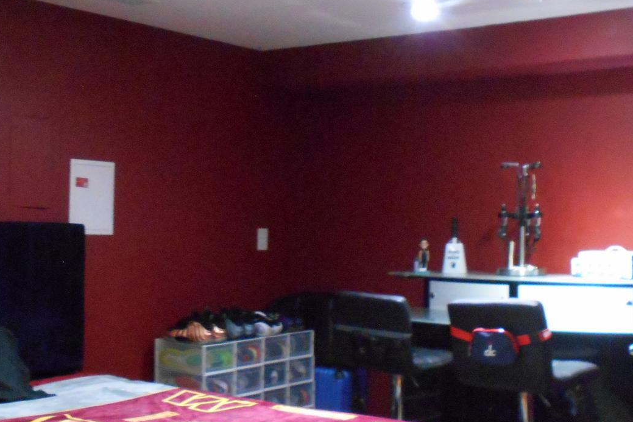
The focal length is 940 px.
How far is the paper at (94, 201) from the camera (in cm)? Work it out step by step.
Endpoints: (92, 160), (91, 235)
True size ≈ 36.8 cm
Size in the image = sqrt((92 - 91)^2 + (235 - 160)^2) = 75 px
Distance = focal length * true size / size in the image = 940 * 36.8 / 75 = 461.2 cm
